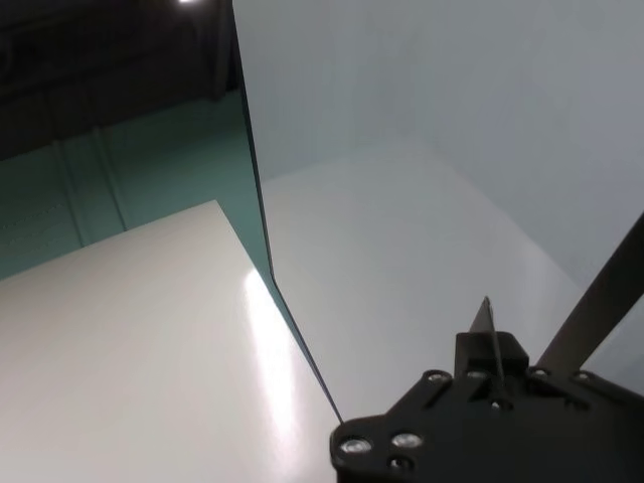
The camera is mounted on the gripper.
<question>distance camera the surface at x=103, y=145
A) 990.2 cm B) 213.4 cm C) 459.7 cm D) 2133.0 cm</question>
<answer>B</answer>
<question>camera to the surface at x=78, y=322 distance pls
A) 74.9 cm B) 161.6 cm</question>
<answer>B</answer>
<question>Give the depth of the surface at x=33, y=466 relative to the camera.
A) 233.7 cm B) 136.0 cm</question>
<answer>B</answer>
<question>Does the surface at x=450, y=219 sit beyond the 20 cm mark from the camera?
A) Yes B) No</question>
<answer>A</answer>
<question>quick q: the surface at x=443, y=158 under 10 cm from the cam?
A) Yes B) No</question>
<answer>B</answer>
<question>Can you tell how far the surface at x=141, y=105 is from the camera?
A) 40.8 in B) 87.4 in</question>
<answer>B</answer>
